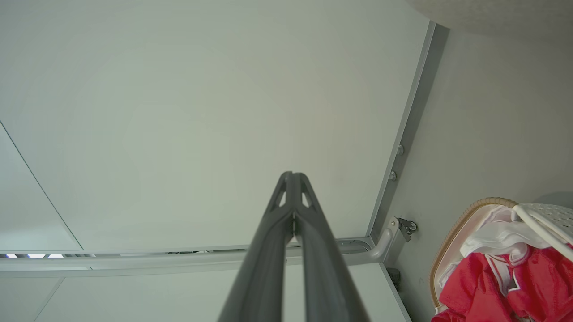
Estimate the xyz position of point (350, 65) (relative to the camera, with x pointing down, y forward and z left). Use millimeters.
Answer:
(-258, 589, -172)

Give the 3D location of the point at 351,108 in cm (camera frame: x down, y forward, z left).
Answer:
(-15.5, 65.3, -19.4)

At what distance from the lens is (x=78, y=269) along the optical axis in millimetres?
711

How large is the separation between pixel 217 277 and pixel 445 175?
2.556ft

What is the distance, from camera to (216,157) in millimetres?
694

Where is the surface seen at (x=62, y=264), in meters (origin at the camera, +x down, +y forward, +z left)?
(0.361, 0.713, 0.773)

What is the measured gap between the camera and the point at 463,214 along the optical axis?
37.9 centimetres

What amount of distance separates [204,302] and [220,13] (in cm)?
80.9

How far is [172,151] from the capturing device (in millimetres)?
662

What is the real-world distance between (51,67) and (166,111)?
11.25 inches

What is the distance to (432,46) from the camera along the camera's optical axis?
60.1 cm

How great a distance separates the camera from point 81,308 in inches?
24.27

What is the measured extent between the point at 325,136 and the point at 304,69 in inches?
8.31

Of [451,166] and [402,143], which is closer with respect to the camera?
[451,166]

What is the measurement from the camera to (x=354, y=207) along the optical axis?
861 millimetres

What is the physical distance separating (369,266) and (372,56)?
0.713m

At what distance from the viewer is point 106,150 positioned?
2.081 feet

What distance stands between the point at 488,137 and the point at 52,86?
1.069 m

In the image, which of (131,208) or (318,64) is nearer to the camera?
(318,64)

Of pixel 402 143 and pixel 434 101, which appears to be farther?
pixel 402 143

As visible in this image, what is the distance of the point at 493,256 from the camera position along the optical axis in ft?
1.123
